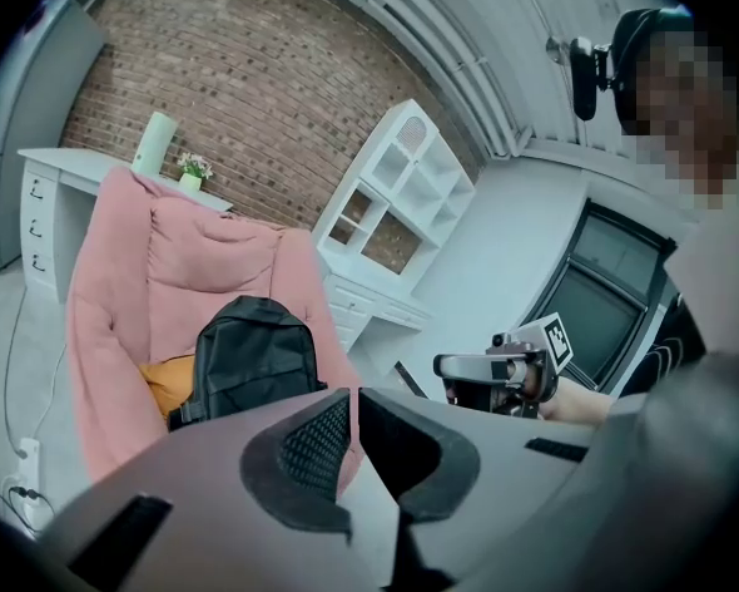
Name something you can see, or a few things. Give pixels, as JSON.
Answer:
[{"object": "red brick wall", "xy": [214, 99]}]

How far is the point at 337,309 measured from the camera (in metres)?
1.001

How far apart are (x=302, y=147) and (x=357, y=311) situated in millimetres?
1130

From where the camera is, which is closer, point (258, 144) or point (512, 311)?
point (258, 144)

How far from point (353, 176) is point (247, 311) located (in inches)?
43.17

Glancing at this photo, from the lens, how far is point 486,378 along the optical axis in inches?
6.84

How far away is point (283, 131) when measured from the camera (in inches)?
35.53

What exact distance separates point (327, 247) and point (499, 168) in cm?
200.4

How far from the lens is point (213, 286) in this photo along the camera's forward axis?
402mm

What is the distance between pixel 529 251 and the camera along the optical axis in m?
1.259

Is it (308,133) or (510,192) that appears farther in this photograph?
(510,192)

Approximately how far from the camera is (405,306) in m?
1.256

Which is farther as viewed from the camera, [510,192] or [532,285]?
[510,192]

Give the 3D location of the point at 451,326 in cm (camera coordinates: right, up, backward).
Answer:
(68.6, -25.7, -150.6)

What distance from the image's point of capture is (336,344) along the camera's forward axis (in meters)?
0.596

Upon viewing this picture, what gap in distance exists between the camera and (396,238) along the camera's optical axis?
5.706 ft

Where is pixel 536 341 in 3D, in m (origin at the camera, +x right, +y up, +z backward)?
(0.201, -0.055, -0.182)

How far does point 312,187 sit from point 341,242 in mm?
459
